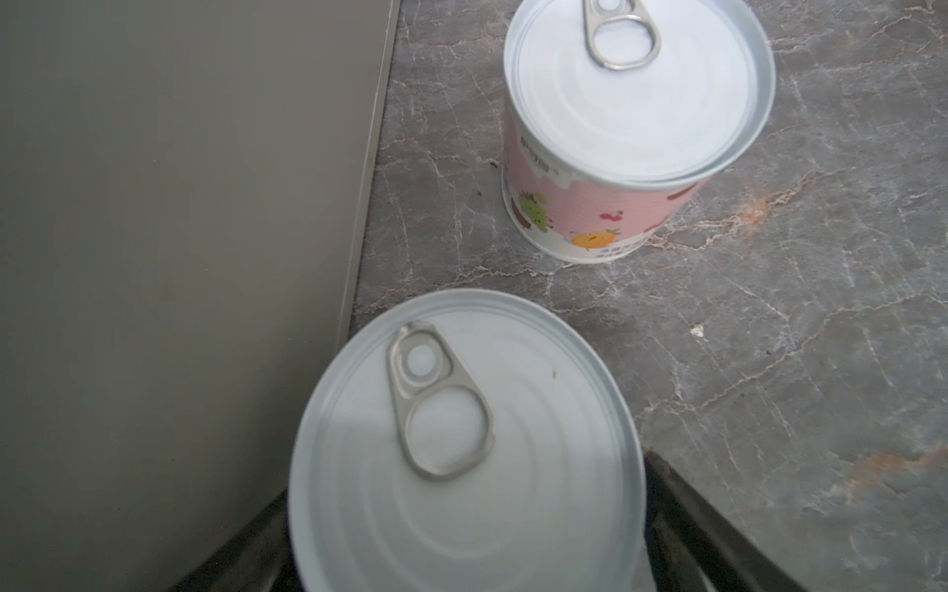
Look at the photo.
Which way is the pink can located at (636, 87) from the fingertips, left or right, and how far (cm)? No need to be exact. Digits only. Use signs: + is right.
4
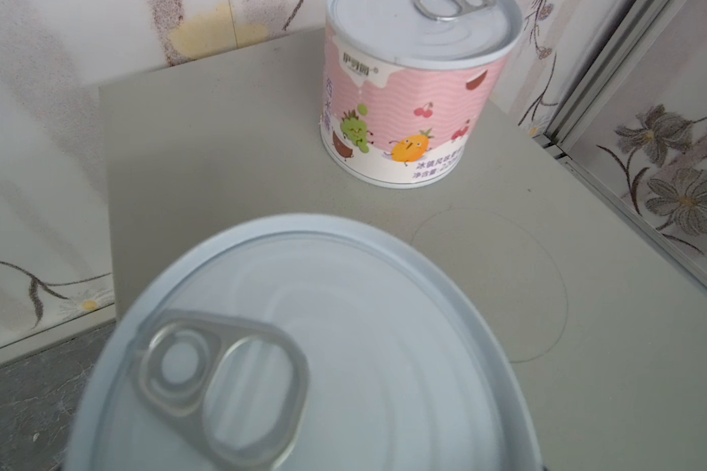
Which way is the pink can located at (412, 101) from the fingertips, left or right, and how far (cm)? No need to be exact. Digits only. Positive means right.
4
